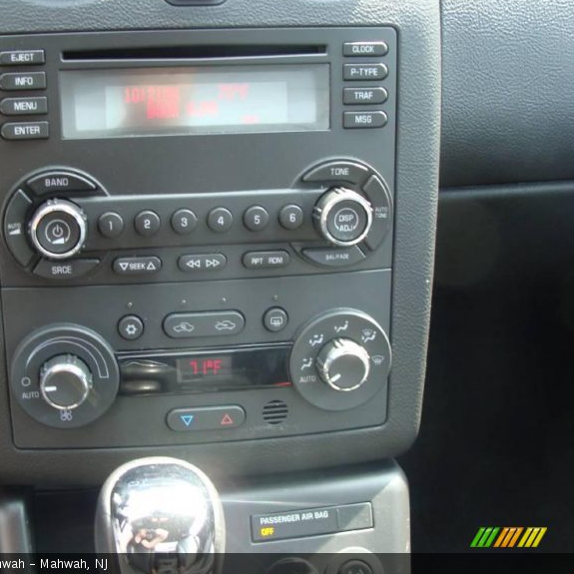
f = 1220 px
For this image, determine the depth of the cd player slot at [193, 52].
Answer:
0.575 metres.
What's the distance to pixel [349, 300] from the camera position?
Answer:
0.603 metres.
Range to the radio display screen at [195, 100]?
Answer:
0.575 metres.
camera to the center console at [186, 229] distance pls
Answer:
0.574 metres.
Tell me the distance from the viewpoint to the climate control panel at [199, 360].
Answer:
0.597 metres.
Camera-to-pixel [304, 123] range?
Answer:
0.582 metres.
